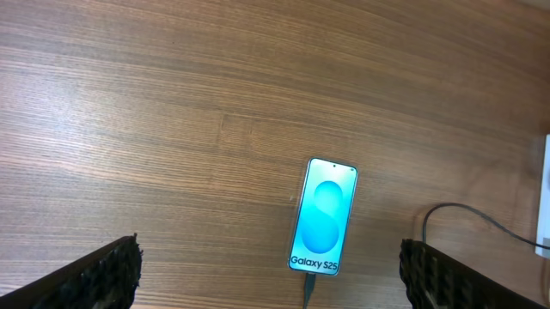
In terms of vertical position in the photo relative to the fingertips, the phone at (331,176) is further up.
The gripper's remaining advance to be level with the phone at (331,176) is 24.9 cm.
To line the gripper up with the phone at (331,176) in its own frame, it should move 7.4 cm right and 11.5 cm down.
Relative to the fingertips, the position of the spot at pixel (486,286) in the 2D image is lower.
